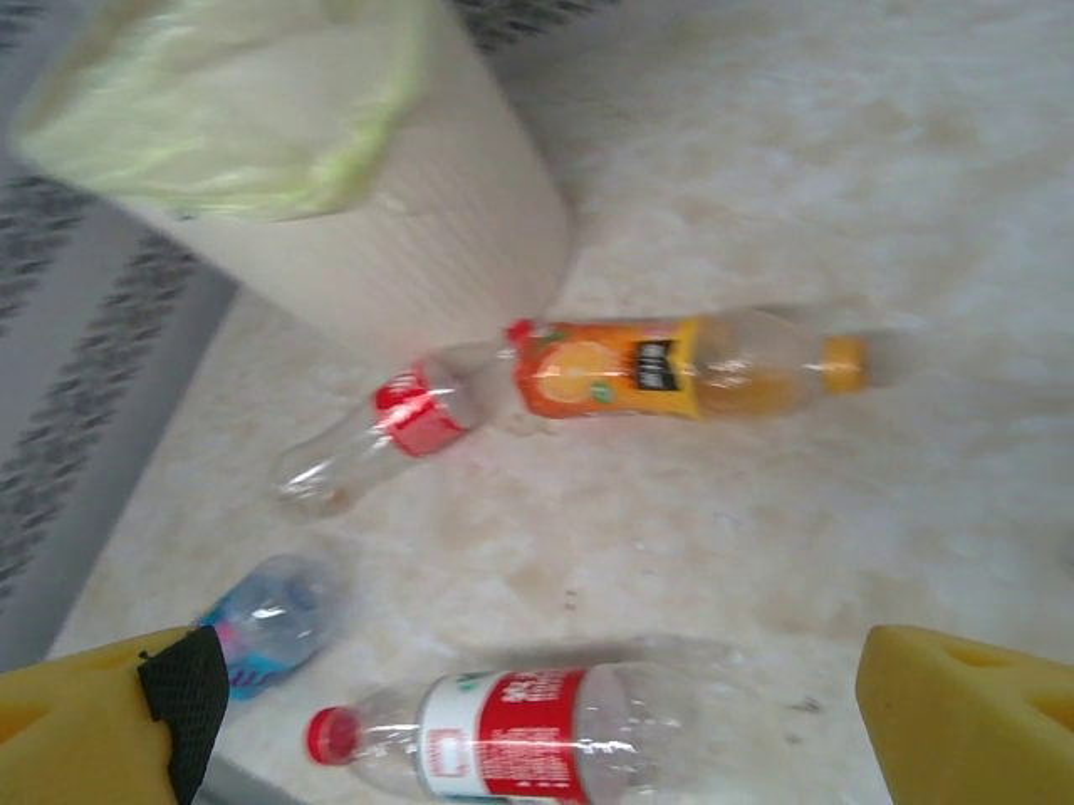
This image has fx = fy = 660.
Prompt: If the orange juice bottle at (747, 361) tows the orange-label bottle at (579, 368) behind it, which way is the pair heading in the image, left or right?
Response: Right.

Prompt: Shove the red-and-white bottle at (601, 733) away from the gold-brown cap at (844, 373): does it go right or left in this picture?
Response: Left.

Prompt: When packing a bag, which of the orange-label bottle at (579, 368) or the gold-brown cap at (844, 373) is the less bulky item to fit in?
Response: The gold-brown cap.

Prompt: Which vertical edge of the frame is not the closest one to the orange juice bottle at (747, 361), left or right?
Response: Left.

Prompt: Is the arm less likely to bump nearby things while moving the gold-brown cap at (844, 373) than while moving the orange-label bottle at (579, 368)?
Response: Yes.

Prompt: If this photo were flipped horizontally, left to right, would the orange-label bottle at (579, 368) be on the left or right side of the gold-brown cap at (844, 373)?
Response: Right.

